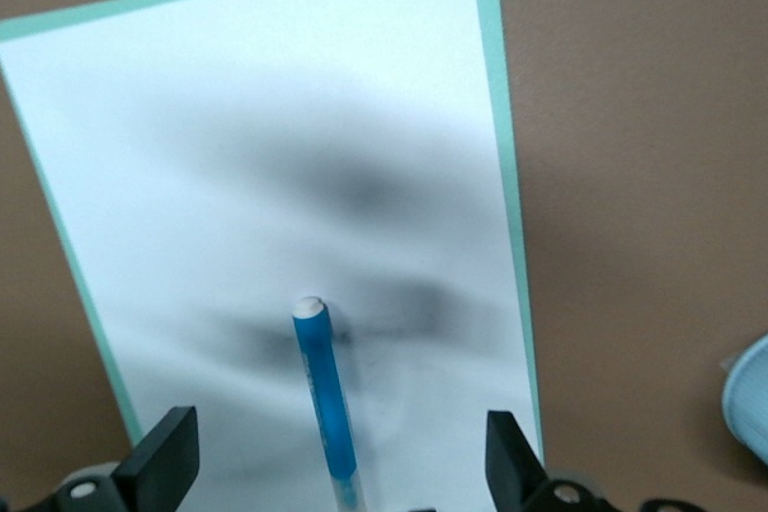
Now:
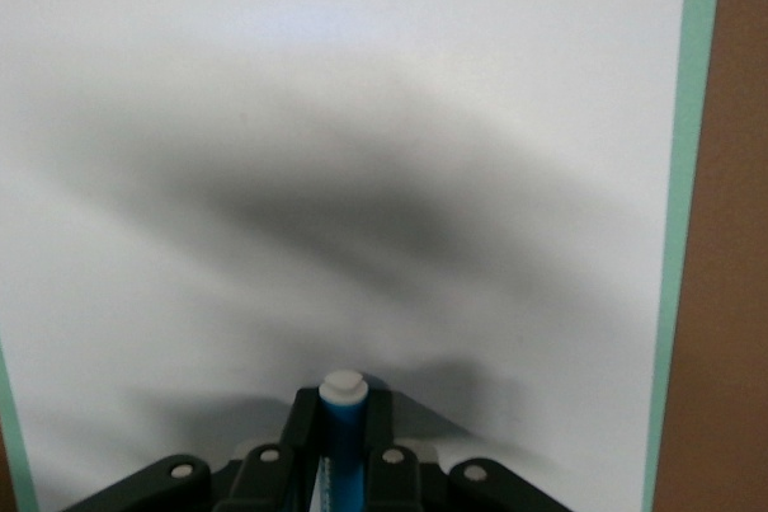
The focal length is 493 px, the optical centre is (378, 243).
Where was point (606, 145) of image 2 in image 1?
[451, 127]
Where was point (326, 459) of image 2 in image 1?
[301, 348]
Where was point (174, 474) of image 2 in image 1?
on the gripper
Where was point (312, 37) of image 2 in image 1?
[254, 90]
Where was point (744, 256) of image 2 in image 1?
[560, 184]
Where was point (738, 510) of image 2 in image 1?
[594, 357]
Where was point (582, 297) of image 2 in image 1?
[456, 228]
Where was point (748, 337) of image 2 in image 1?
[575, 238]
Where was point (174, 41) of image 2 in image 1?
[171, 106]
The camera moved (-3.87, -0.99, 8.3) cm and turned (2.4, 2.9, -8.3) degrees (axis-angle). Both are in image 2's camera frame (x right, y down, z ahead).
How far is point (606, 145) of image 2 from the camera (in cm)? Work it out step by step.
In image 1: (451, 127)
Lens distortion: small
Corrected for the turn = (451, 127) rotated by (-2.4, -2.9, 8.3) degrees = (439, 159)
Shift in x = 439 - 606 = -167 px
Pixels from centre = 439 - 378 = 61 px
Depth = (focal length * move right - pixels from centre * move ahead) / shift = (493 * (-3.87) - 61 * 8.3) / (-167) = (-1907.91 - 506.3) / (-167) = -2414.21 / (-167) = 14.5 cm
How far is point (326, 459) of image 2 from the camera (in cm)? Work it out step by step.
In image 1: (301, 348)
Lens distortion: small
Corrected for the turn = (301, 348) rotated by (-2.4, -2.9, 8.3) degrees = (258, 357)
Shift in y = 357 - 459 = -102 px
Pixels from centre = 357 - 243 = 114 px
Depth = (focal length * move down - pixels from centre * move ahead) / shift = (493 * (-0.99) - 114 * 8.3) / (-102) = (-488.07 - 946.2) / (-102) = -1434.27 / (-102) = 14.1 cm
